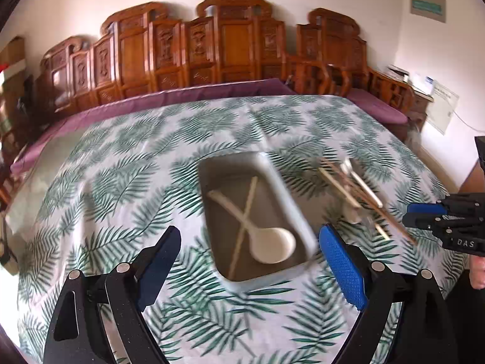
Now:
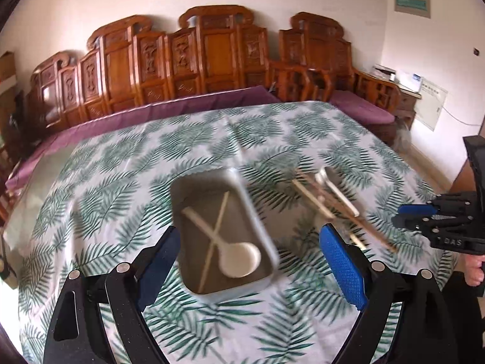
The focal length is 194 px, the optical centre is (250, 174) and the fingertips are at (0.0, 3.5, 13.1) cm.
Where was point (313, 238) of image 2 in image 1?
[341, 226]
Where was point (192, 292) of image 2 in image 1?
[223, 278]
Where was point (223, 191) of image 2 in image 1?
[250, 176]
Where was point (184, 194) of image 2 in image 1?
[209, 177]
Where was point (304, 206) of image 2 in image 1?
[331, 195]
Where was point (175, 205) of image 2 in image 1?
[201, 187]
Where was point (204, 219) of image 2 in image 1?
[233, 203]
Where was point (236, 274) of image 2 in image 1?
[268, 260]
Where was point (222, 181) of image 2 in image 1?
[250, 165]
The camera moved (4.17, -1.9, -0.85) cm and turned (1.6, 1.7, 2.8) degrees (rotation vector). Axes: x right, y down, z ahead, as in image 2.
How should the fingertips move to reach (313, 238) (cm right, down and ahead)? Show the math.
In image 1: (341, 226)
Lens distortion: too large to triangulate
Depth: about 29.9 cm
Right of the camera: about 10.4 cm
Down from the camera: about 10.6 cm
From the fingertips = (right, down, depth) - fingertips = (10.4, 10.6, 29.9) - (0.0, 3.5, 13.1) = (10.4, 7.1, 16.8) cm
Would closing now pinch that exact spot? no
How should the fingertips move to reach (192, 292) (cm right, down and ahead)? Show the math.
In image 1: (223, 278)
Lens distortion: too large to triangulate
Depth: about 18.4 cm
Right of the camera: about -6.6 cm
Down from the camera: about 13.4 cm
From the fingertips = (right, down, depth) - fingertips = (-6.6, 13.4, 18.4) - (0.0, 3.5, 13.1) = (-6.6, 9.9, 5.3) cm
Would closing now pinch that exact spot? no
